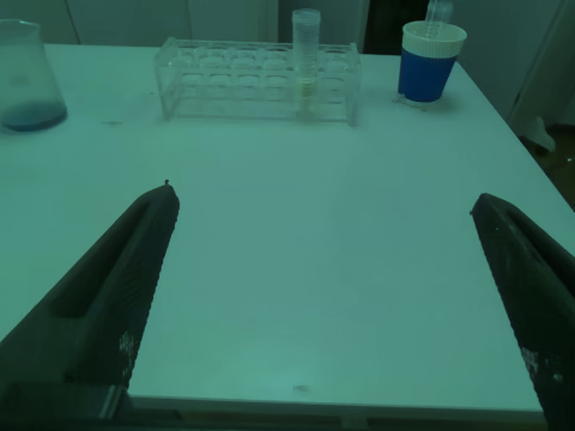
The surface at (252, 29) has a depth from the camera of one hundred nine centimetres.
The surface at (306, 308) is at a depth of twenty-eight centimetres.
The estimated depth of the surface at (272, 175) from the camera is forty centimetres.
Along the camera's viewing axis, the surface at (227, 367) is twenty-five centimetres out.
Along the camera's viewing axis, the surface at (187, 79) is forty-eight centimetres out.
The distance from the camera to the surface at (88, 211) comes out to thirty-six centimetres.
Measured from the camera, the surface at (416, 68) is forty-nine centimetres away.
